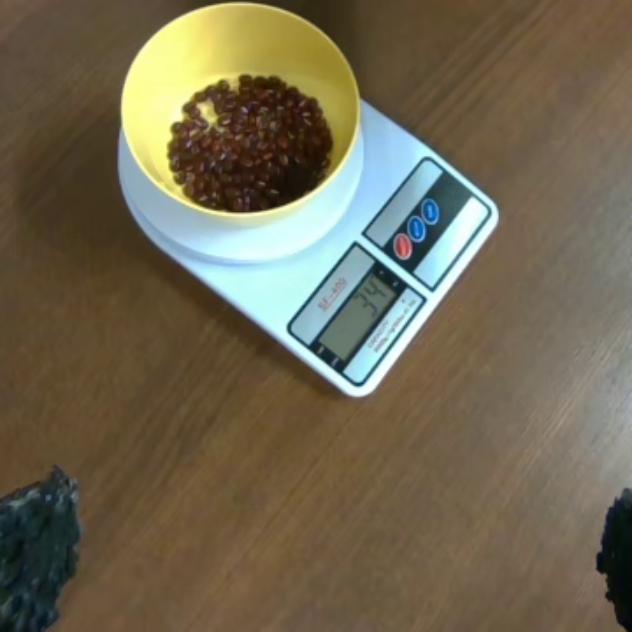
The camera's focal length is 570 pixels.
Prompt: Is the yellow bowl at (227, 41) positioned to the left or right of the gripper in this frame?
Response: left

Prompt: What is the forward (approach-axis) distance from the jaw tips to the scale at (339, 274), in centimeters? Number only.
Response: 24.3

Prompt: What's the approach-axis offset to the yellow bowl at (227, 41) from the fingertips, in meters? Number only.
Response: 0.280

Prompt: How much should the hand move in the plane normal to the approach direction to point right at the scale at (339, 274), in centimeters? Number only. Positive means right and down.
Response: [-0.6, 5.4]

